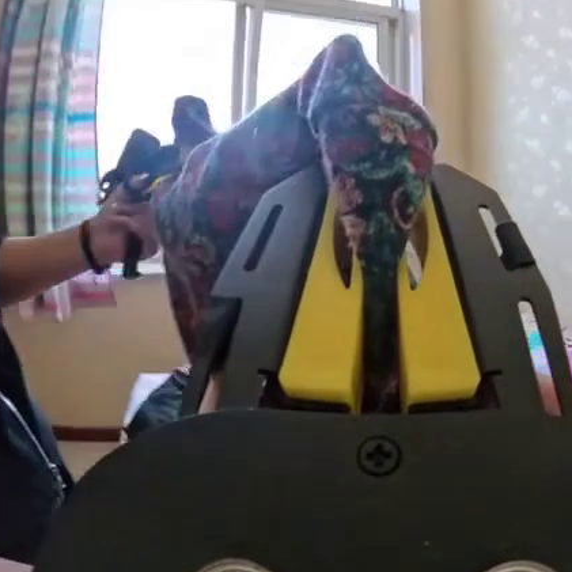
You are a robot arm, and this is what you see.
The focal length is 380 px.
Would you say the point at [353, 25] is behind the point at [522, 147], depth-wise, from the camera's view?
yes

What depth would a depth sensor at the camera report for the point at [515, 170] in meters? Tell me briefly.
The point at [515, 170] is at a depth of 1.3 m.

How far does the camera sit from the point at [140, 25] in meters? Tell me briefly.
The depth of the point at [140, 25] is 1.4 m.

